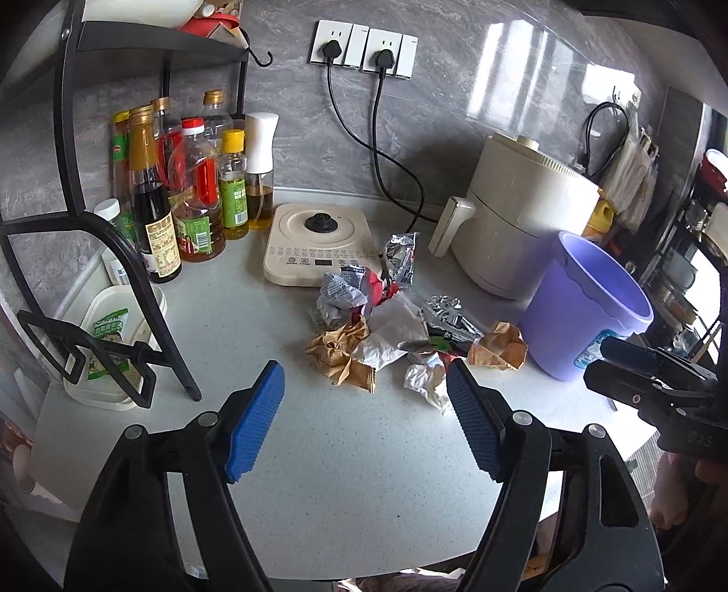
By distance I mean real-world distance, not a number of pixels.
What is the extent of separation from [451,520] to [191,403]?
0.281 m

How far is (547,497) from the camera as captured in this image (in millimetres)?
202

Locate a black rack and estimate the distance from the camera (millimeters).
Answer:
[127,273], 125 millimeters

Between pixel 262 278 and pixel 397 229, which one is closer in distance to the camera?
pixel 262 278

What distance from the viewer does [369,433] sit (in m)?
0.252

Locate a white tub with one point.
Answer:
(120, 299)

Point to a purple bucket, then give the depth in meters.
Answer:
[560, 345], 0.309 meters

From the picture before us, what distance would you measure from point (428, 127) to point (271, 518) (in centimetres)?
61.7

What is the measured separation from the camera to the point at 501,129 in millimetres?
463

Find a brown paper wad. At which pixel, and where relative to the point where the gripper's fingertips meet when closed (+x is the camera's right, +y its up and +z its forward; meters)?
(341, 359), offset (-0.022, -0.035, 0.153)

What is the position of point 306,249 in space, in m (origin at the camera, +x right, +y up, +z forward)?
(-0.086, 0.064, 0.414)

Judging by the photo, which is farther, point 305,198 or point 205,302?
point 305,198

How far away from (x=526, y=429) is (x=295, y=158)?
0.536 metres

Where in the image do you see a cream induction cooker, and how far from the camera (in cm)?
[313,245], 42.4 cm

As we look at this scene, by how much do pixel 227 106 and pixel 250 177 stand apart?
15.3 centimetres

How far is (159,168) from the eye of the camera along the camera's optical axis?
26.1 cm

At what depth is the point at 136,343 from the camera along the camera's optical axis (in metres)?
0.184

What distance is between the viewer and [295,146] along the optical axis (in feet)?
1.516

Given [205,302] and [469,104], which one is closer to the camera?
[205,302]

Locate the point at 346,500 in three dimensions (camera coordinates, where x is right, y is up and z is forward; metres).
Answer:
(-0.015, -0.183, 0.197)

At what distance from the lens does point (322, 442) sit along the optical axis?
0.236 m

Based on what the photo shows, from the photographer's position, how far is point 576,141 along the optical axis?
467 mm

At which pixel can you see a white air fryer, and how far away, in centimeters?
(514, 228), 37.4 centimeters
